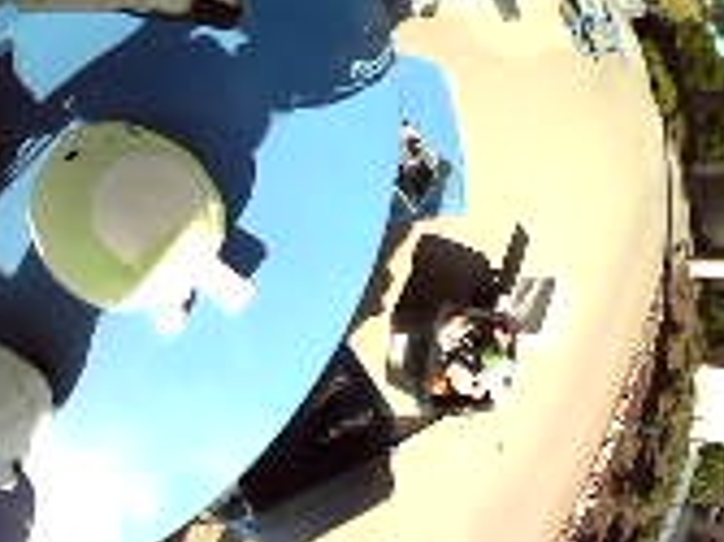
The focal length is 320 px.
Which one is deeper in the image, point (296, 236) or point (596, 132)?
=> Point (596, 132).
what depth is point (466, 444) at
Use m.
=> 1.65 m.
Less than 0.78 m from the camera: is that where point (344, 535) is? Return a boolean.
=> False
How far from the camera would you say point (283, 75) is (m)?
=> 0.32 m.
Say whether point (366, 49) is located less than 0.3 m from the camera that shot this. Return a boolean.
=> False
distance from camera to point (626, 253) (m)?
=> 3.46 m.
